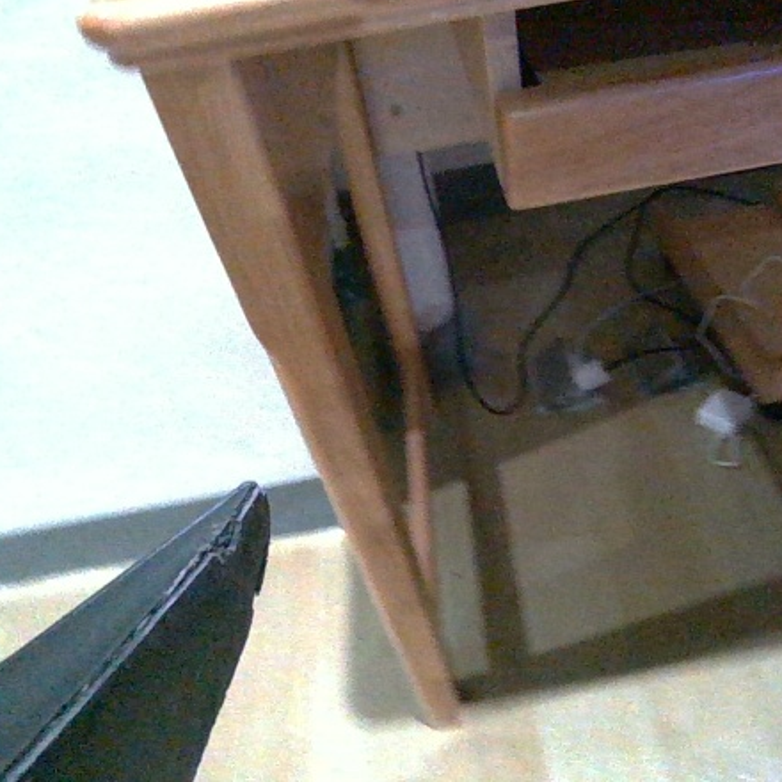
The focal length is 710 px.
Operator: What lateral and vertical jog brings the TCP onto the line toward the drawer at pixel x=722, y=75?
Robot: Right: 7.6 centimeters, then up: 3.3 centimeters.
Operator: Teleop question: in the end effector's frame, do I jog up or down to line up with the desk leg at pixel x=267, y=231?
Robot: Down.
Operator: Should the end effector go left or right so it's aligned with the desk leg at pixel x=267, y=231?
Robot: Left.
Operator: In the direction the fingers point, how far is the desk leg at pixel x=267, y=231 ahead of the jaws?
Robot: About 20.2 centimeters.
